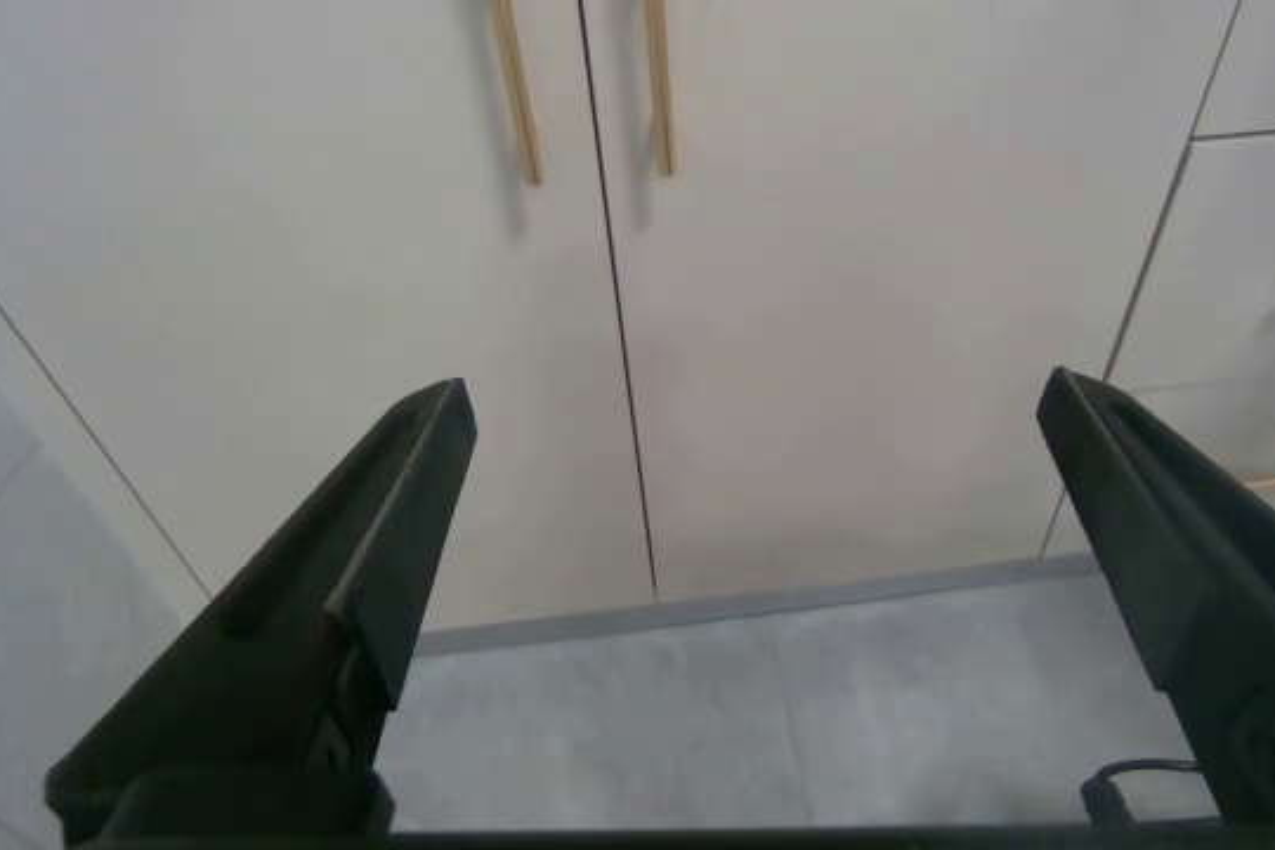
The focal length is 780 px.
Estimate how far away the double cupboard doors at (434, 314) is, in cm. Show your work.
Actual size ≈ 77.2 cm
Edge pixels: (5, 314), (1122, 314)
Size in the image = 1122 − 5 = 1117 px
Depth = focal length × actual size ÷ size in the image = 780 × 77.2 ÷ 1117 = 53.9 cm
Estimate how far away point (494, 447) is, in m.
0.611
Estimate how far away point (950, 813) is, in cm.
72.6
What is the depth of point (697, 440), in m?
0.637
